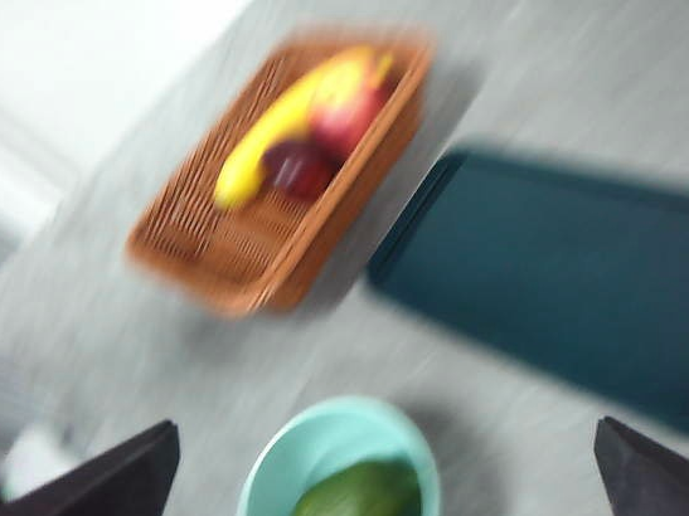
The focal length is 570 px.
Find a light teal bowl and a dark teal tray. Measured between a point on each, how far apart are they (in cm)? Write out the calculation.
Light teal bowl: at (344, 431), depth ~ 35.7 cm
Dark teal tray: at (632, 290), depth ~ 36.2 cm
Difference in the image plane ~ 20.3 cm
Depth difference = 36.2 - 35.7 = 0.5 cm
Straight-line distance = sqrt(difference in the image plane**2 + depth difference**2) = sqrt(20.3**2 + 0.5**2) = 20.3 cm
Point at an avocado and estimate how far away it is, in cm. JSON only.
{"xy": [360, 512], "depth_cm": 30.7}
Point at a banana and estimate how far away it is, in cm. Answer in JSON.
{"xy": [285, 120], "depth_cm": 52.5}
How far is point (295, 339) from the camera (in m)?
0.46
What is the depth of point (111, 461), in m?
0.10
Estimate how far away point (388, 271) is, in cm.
45.0
